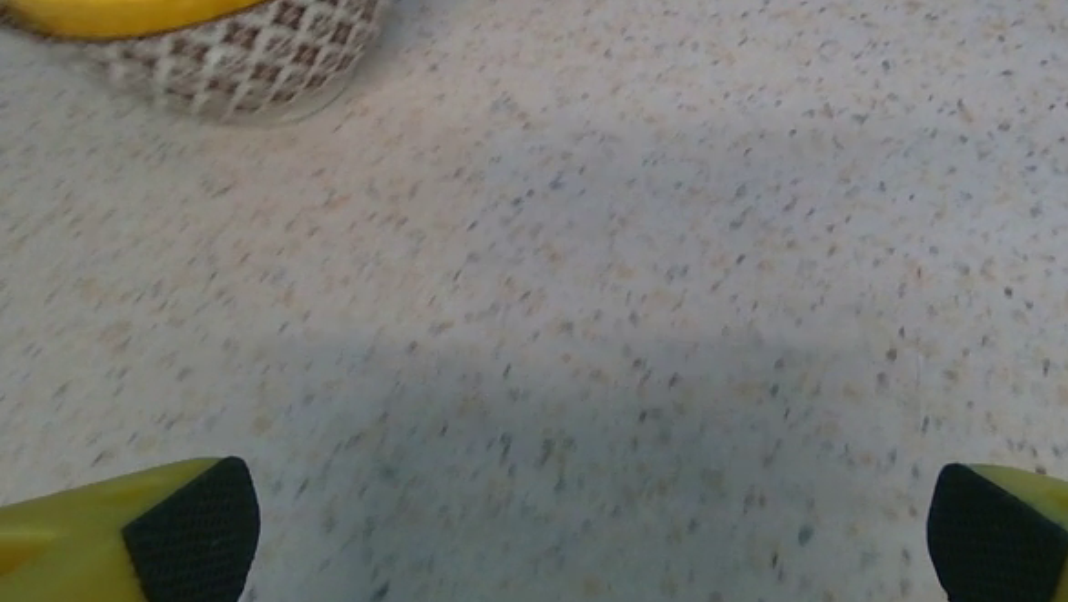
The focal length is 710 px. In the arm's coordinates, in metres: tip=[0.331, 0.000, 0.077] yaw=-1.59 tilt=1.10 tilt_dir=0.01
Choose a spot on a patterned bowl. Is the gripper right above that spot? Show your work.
Patterned bowl: at (268, 62)
Going straight down, the gripper lands at: (611, 594)
Offset right in the picture ≈ -0.087 m
Offset up in the picture ≈ 0.119 m
Picture right, in the arm's axes = (cos(yaw), sin(yaw)) = (cos(-1.59), sin(-1.59)) = (-0.019, -1.000)
Picture up, in the arm's axes = (-sin(yaw), cos(yaw)) = (1.000, -0.019)
Move = offset right × picture right + offset up × picture up = -0.087 × (-0.019, -1.000) + 0.119 × (1.000, -0.019) = (0.121, 0.085) m
Target = tip + move = (0.331, 0.000) + (0.121, 0.085) = (0.452, 0.085) m
Length of the move = √(0.121² + 0.085²) = 0.148 m
Lined up (within 0.02 m)? 0.148 ≥ 0.02, so no
